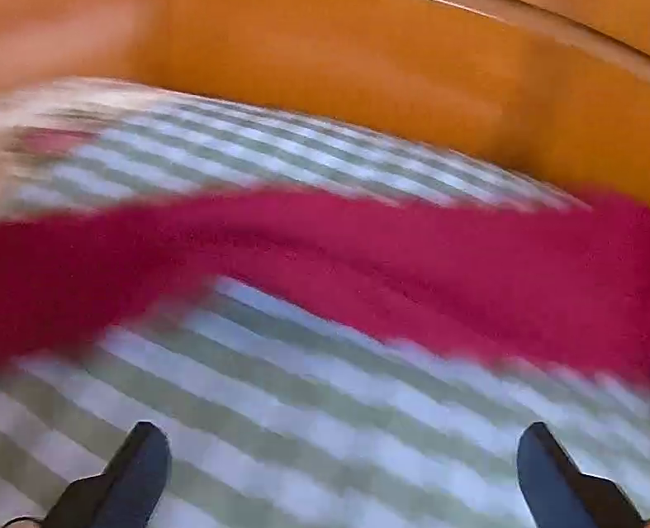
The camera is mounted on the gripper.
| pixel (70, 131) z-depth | 33.0 cm. |
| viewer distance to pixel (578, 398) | 22.0 cm. |
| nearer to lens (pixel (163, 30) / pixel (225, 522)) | Pixel (225, 522). |
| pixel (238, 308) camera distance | 23.3 cm. |
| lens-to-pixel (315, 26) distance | 45.8 cm. |
